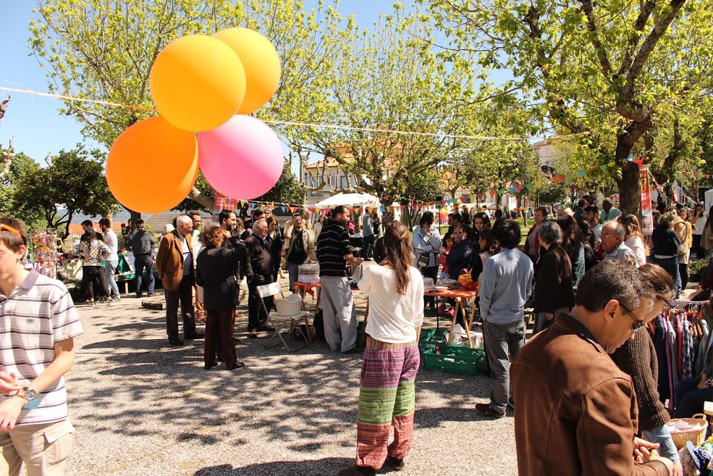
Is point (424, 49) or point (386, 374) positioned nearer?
point (386, 374)

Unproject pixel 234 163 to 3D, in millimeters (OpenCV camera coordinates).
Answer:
(-720, -439, 2941)

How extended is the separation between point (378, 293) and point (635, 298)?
6.41ft

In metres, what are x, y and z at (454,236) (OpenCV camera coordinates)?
(1.56, -0.02, 8.01)

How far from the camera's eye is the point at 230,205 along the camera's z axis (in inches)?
615

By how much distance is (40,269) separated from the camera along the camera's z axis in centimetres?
962

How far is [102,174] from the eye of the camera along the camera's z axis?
17.9 m

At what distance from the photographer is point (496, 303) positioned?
4.22 m

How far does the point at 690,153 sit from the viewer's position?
55.7ft

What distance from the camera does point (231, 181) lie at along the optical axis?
3.02 m

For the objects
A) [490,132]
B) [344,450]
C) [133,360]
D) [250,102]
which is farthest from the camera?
[490,132]

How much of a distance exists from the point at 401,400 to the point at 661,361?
2.36 meters

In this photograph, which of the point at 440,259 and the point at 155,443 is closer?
the point at 155,443

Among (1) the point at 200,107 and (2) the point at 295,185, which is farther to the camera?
(2) the point at 295,185

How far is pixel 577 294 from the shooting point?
175cm

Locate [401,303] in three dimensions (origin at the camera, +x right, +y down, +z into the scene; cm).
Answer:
(31, 45, 341)

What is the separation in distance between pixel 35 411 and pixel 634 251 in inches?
215

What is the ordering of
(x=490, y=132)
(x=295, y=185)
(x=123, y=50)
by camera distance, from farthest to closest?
1. (x=295, y=185)
2. (x=490, y=132)
3. (x=123, y=50)

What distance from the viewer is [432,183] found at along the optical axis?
44312 millimetres

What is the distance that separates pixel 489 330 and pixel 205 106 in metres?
2.95

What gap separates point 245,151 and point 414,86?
50.2 ft

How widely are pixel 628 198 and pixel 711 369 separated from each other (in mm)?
6092

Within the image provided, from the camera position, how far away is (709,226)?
26.4 ft
